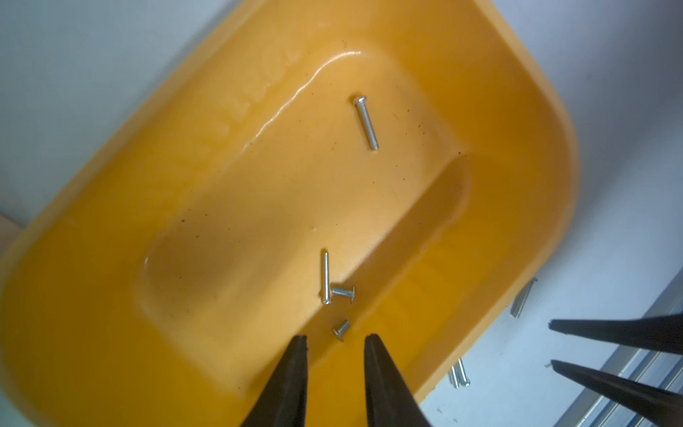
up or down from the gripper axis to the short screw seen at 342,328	down
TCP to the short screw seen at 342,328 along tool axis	2.0 inches
